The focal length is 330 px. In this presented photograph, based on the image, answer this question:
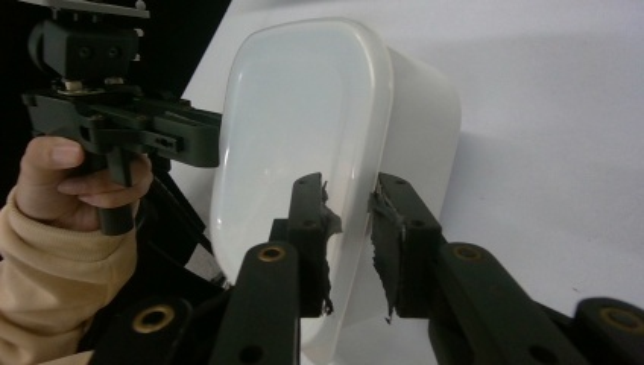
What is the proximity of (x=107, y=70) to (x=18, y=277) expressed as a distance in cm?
17.2

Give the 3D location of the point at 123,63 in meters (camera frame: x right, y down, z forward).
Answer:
(-0.124, -0.074, 0.205)

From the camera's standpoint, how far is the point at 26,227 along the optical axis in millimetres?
222

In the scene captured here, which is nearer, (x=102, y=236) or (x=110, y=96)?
(x=110, y=96)

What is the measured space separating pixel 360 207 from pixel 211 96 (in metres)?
0.379

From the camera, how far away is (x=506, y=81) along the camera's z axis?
6.51 inches

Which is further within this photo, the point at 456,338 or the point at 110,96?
the point at 110,96

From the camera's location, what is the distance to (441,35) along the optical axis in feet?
0.667

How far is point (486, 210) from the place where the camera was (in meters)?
0.153

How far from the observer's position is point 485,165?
16.0 cm

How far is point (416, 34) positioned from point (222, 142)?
145mm

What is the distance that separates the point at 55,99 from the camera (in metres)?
0.174

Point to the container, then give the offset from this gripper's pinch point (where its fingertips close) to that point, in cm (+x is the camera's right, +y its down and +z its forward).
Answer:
[304, 137], offset (-1.6, -2.5, 2.2)

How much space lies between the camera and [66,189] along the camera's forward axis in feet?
0.692

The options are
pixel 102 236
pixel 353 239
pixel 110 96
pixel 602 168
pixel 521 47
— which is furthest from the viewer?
pixel 102 236

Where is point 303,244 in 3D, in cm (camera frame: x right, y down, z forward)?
(-0.4, 1.3, 7.2)

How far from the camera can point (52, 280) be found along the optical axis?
250 millimetres

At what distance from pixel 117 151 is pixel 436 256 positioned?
180 millimetres
